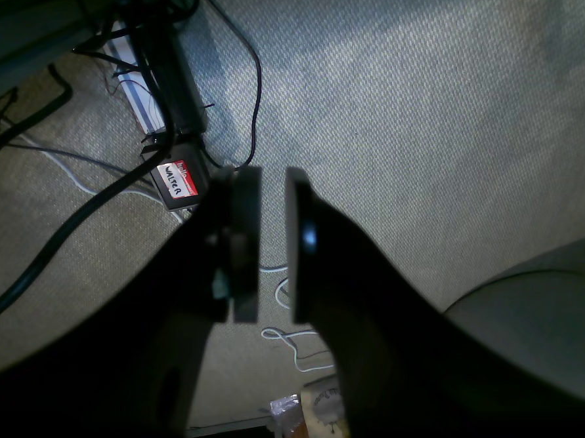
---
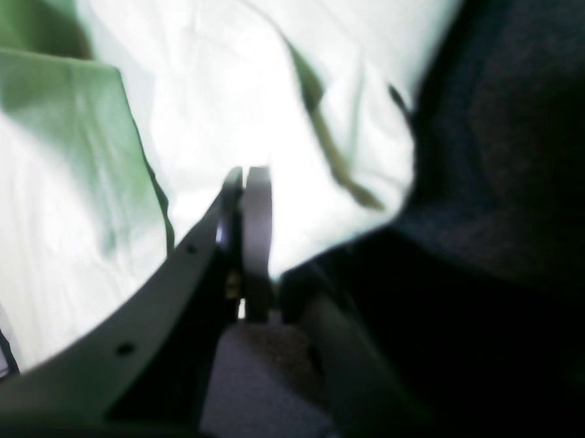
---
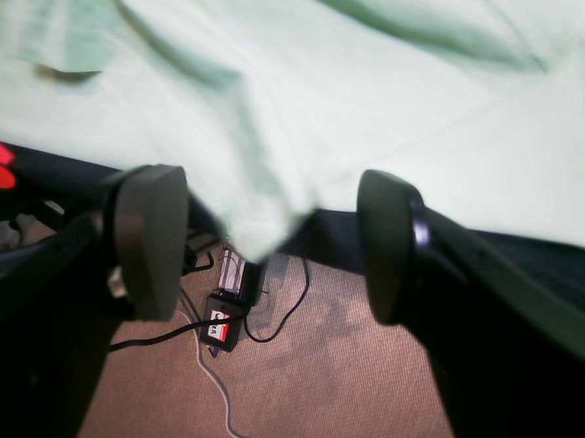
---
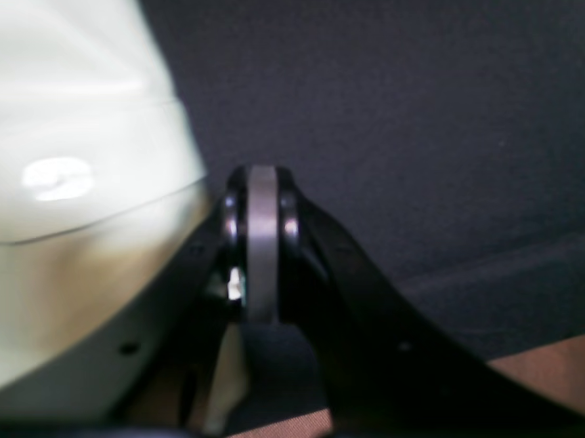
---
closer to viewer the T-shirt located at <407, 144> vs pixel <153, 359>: pixel <153, 359>
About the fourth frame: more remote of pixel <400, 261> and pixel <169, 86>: pixel <400, 261>
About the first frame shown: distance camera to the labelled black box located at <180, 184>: 0.627 meters
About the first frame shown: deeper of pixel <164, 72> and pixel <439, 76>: pixel <439, 76>
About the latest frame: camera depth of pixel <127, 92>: 0.146 meters
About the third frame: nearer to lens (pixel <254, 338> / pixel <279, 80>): pixel <279, 80>
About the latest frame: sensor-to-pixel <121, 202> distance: 0.144 meters
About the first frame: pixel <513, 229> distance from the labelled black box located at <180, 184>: 0.734 meters
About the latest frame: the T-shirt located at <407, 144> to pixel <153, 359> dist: 0.158 meters
